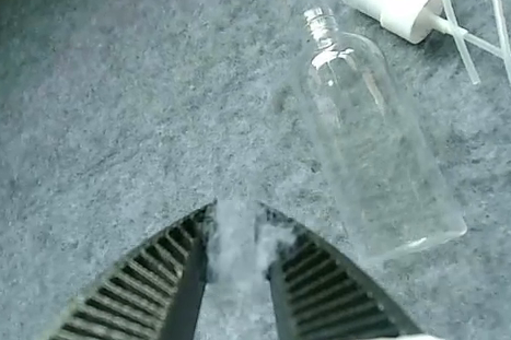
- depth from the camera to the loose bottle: 21 centimetres.
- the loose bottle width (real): 4 centimetres.
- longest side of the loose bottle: 12 centimetres.
